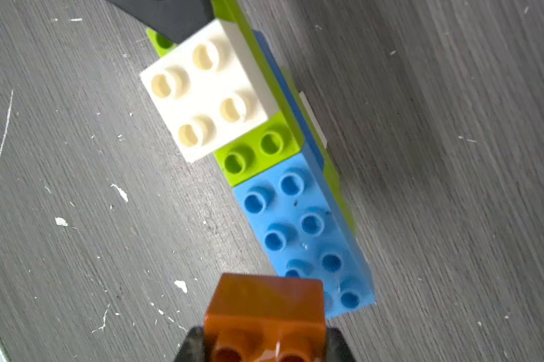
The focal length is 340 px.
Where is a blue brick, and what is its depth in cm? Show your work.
Pixel: (288, 203)
Edges: (270, 168), (343, 312)
Apparent span = √((343 − 270)² + (312 − 168)²) = 161 px
True span ≈ 5.8 cm
Depth = focal length × true span / apparent span = 340 × 5.8 / 161 = 12.2 cm
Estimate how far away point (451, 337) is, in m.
0.196
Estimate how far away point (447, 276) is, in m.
0.192
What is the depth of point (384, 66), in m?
0.183
